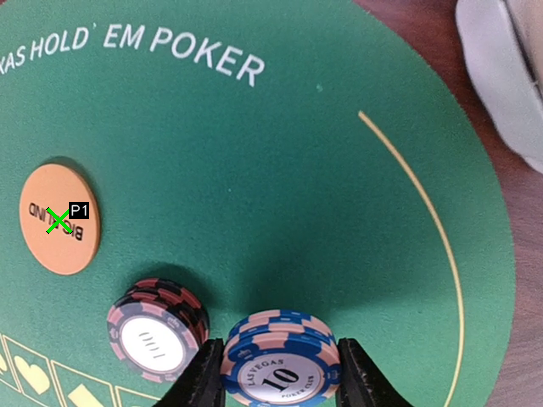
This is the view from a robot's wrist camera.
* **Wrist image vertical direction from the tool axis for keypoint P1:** up
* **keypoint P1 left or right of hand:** left
